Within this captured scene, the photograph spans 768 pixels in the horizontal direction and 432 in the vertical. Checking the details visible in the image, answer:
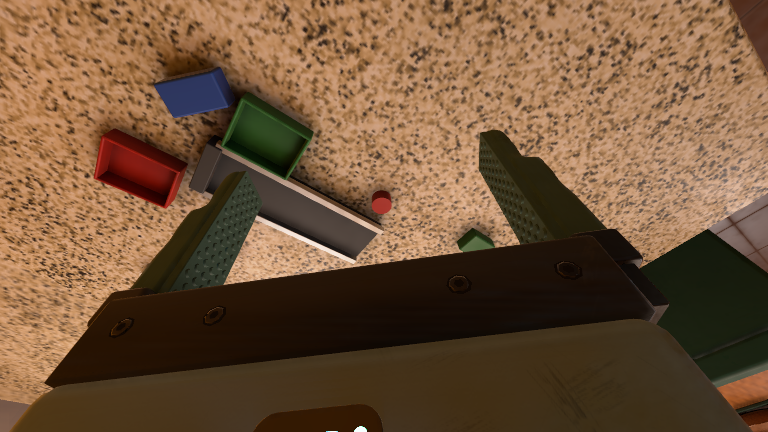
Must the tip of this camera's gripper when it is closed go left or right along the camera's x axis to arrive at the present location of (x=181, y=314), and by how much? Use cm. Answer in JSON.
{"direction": "left", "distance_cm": 3.3}

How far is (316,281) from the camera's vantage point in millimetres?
67

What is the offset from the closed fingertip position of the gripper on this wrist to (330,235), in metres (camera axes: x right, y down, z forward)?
(-0.077, 0.054, 0.347)

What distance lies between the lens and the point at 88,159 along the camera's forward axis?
1.370ft

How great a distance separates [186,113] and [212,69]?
61 mm

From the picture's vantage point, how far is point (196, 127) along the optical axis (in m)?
0.40

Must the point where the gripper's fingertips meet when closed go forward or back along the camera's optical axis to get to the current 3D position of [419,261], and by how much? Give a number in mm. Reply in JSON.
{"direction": "back", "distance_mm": 84}

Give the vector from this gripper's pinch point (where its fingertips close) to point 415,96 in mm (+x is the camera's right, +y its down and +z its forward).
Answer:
(49, -126, 233)

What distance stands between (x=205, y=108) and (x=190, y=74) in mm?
37

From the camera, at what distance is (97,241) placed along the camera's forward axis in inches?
19.91

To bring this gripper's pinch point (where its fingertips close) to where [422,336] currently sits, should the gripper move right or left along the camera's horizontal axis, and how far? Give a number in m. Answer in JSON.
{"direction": "right", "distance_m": 0.016}

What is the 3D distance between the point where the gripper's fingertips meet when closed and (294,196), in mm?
322

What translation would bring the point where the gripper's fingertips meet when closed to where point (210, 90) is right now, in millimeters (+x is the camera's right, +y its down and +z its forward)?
(-184, -118, 193)

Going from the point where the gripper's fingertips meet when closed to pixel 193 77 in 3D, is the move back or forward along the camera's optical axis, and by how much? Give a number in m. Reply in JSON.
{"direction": "forward", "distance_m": 0.184}

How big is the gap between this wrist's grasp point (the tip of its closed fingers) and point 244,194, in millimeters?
57

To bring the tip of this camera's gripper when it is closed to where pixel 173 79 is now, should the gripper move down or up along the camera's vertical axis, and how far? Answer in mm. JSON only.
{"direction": "up", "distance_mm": 127}

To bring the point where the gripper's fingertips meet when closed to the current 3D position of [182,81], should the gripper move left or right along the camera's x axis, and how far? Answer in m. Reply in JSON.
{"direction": "left", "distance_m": 0.211}

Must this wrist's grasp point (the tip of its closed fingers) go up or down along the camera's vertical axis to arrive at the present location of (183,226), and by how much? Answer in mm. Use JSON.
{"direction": "down", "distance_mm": 27}

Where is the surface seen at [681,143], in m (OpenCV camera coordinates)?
(0.424, -0.103, 0.438)

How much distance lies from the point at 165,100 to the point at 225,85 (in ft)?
0.22
